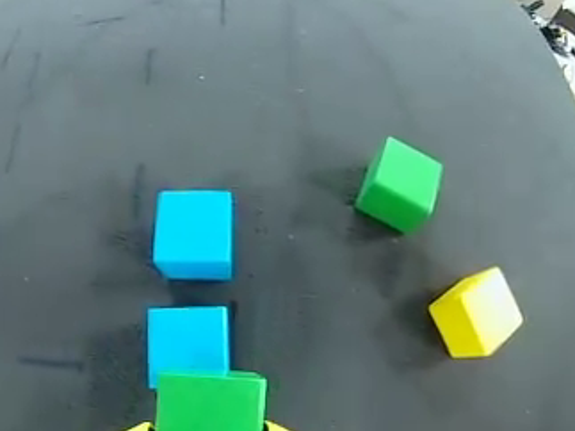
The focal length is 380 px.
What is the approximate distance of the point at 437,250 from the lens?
190mm

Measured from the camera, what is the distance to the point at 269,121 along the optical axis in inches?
8.02

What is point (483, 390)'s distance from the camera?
0.541 feet

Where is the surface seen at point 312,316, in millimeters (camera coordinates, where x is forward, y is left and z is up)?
(166, -12, -45)

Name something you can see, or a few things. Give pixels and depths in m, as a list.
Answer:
- green cube (210, 421): 0.090 m

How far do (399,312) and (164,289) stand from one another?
0.370ft

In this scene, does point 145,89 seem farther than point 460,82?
No

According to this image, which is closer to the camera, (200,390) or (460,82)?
(200,390)

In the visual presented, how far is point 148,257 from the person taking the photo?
16.5 cm

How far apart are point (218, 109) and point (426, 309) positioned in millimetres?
152

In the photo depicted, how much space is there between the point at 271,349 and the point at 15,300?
130mm

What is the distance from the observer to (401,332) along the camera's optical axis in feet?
0.557

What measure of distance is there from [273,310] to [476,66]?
0.251m

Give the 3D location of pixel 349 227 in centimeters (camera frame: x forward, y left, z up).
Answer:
(18.6, -3.1, -0.5)

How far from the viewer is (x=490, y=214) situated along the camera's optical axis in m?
0.205

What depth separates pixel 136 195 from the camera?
6.95 inches

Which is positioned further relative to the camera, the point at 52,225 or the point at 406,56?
the point at 406,56

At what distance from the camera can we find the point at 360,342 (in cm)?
16.5
